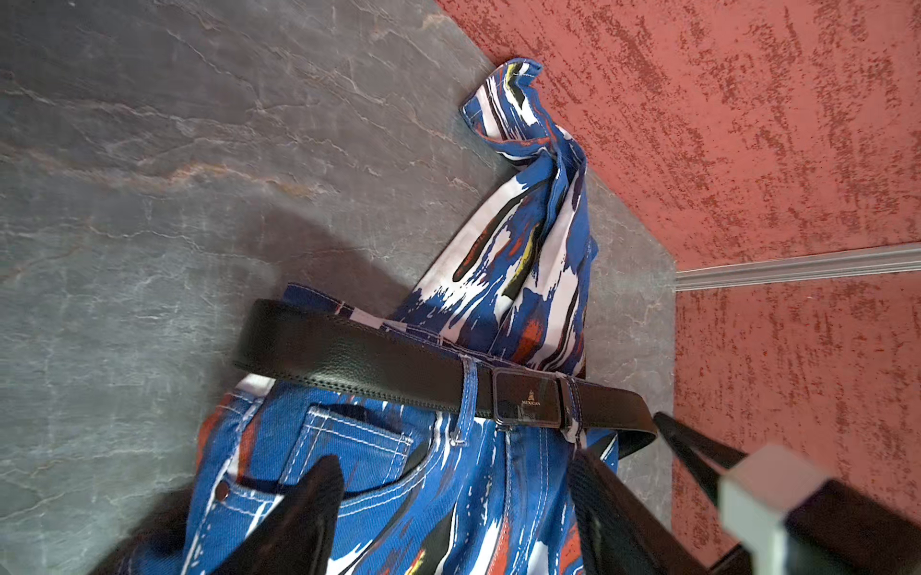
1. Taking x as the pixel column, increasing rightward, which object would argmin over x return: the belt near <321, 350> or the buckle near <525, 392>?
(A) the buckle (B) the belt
B
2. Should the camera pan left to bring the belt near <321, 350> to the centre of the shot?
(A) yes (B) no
A
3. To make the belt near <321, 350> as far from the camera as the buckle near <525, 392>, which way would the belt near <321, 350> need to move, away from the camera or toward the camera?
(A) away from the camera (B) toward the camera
A
